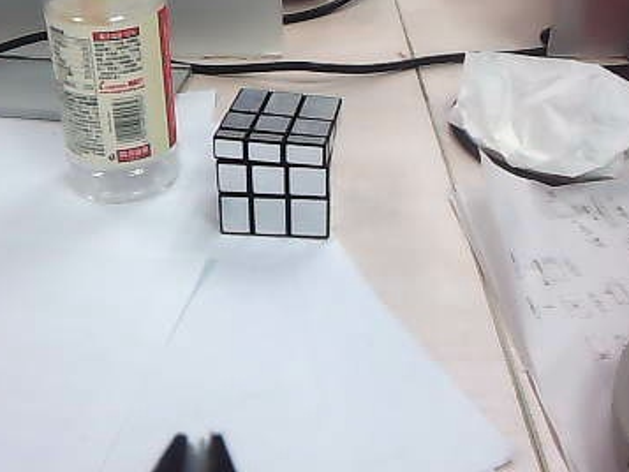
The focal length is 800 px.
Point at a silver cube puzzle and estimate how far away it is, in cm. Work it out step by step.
Location: (273, 140)
Endpoints: (266, 235), (280, 91)
Apparent size = √((280 - 266)² + (235 - 91)²) = 145 px
True size ≈ 7.8 cm
Depth = focal length × true size / apparent size = 800 × 7.8 / 145 = 43.0 cm
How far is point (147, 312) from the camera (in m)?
0.370
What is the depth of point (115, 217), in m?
0.438
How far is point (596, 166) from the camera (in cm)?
44.3
